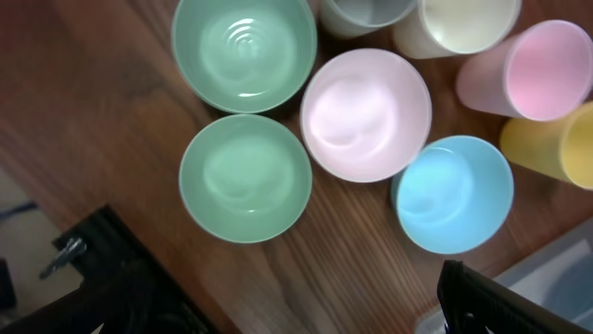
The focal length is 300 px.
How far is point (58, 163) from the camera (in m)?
0.303
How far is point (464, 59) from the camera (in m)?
0.318
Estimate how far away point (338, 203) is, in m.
0.333
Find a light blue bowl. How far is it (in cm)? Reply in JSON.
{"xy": [451, 189], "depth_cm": 34.0}
